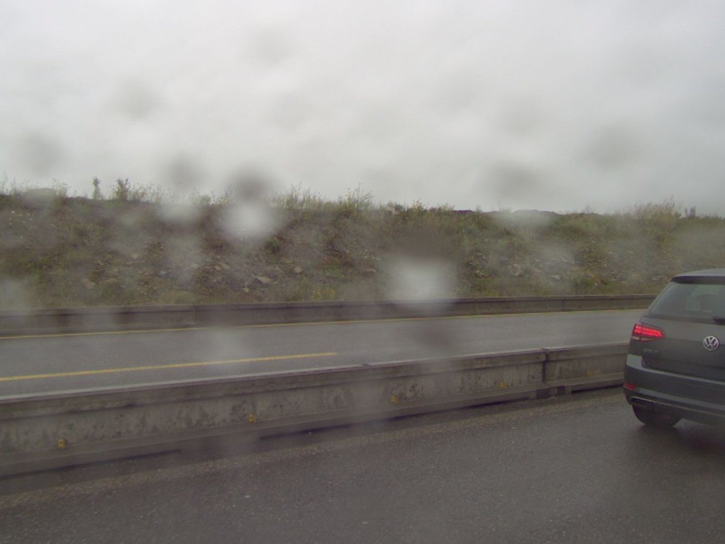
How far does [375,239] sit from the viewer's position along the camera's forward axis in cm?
2730

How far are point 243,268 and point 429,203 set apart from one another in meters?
14.3

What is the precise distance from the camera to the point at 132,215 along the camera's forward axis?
2138 cm

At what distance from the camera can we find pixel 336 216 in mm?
27608

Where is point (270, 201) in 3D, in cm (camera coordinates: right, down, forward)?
(-402, -291, 2705)

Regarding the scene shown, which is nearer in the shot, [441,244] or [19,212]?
[19,212]

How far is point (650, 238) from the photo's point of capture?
134 feet

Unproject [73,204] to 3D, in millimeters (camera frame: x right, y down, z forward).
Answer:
(-10172, -2281, 21096)

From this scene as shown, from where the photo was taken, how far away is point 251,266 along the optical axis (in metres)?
22.4

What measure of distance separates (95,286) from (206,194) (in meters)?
8.05

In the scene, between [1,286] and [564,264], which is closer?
[1,286]

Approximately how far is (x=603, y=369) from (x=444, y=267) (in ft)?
73.5

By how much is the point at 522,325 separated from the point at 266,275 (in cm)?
1010

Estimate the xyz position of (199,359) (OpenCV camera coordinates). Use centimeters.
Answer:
(-219, 113, 833)

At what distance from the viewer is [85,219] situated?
20.5m

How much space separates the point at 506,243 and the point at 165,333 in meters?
24.4

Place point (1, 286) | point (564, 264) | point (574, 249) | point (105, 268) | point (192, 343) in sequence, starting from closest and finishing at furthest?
1. point (192, 343)
2. point (1, 286)
3. point (105, 268)
4. point (564, 264)
5. point (574, 249)

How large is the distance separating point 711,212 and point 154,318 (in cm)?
5266

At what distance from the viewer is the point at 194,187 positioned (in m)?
24.4

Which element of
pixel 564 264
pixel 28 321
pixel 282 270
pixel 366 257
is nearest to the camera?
pixel 28 321

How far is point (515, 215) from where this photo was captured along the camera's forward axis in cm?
3644

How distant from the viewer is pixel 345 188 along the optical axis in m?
30.0

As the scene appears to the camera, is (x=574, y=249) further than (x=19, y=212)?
Yes
